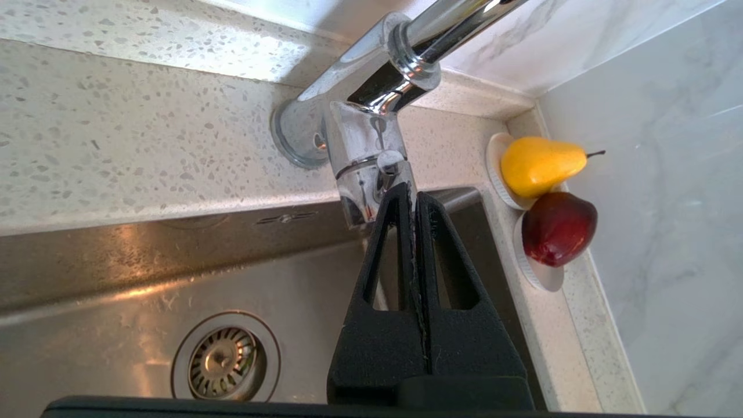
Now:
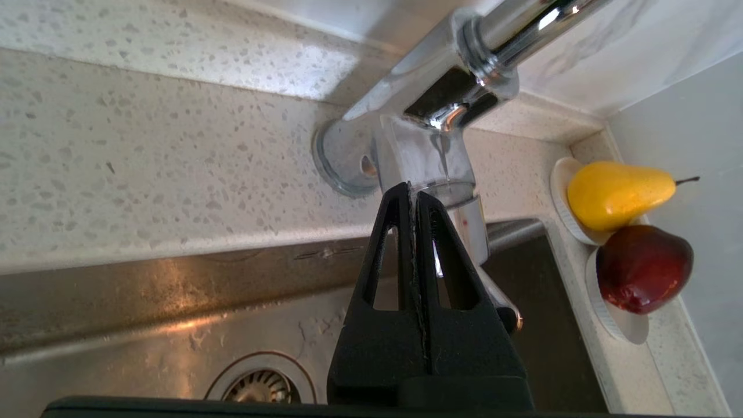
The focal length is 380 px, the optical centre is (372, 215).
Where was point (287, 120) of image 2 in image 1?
[247, 101]
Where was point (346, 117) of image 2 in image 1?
[300, 98]
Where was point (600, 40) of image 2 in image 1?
[523, 31]
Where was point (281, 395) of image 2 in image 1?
[247, 349]
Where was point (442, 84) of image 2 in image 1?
[377, 76]
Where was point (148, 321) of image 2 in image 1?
[120, 285]
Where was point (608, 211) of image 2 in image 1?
[533, 180]
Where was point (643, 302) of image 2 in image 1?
[557, 256]
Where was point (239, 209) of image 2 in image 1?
[209, 179]
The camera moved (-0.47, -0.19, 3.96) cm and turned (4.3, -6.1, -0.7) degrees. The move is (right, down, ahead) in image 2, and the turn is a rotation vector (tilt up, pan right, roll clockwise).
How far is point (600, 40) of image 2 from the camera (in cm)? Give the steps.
Match in image 1: (523, 31)
Lens distortion: small
With the camera's turn undone = (523, 31) rotated by (-4.3, 6.1, 0.7) degrees = (568, 59)
Disparity in x = 568 - 600 = -32 px
Pixels from centre = 568 - 372 = 196 px
Depth = (focal length * move right - pixels from centre * move ahead) / disparity = (380 * (-0.47) - 196 * 3.96) / (-32) = (-178.6 - 776.16) / (-32) = -954.76 / (-32) = 29.8 cm
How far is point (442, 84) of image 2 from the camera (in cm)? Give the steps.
Match in image 1: (377, 76)
Lens distortion: small
With the camera's turn undone = (377, 76) rotated by (-4.3, 6.1, 0.7) degrees = (419, 107)
Disparity in x = 419 - 442 = -23 px
Pixels from centre = 419 - 372 = 47 px
Depth = (focal length * move right - pixels from centre * move ahead) / disparity = (380 * (-0.47) - 47 * 3.96) / (-23) = (-178.6 - 186.12) / (-23) = -364.72 / (-23) = 15.9 cm
